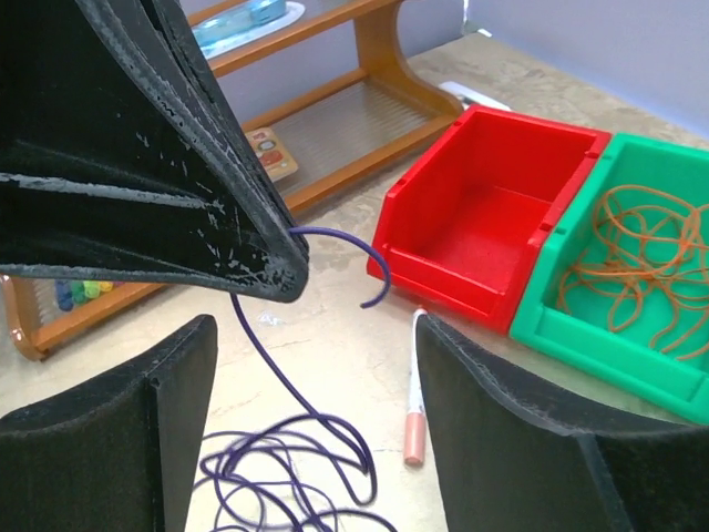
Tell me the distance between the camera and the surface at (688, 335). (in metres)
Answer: 0.337 metres
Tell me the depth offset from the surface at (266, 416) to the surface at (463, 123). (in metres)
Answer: 0.077 metres
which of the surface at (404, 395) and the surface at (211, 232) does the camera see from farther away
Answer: the surface at (404, 395)
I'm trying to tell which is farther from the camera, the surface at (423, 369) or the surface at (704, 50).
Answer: the surface at (704, 50)
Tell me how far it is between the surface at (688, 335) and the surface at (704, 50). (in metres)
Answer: 0.297 metres
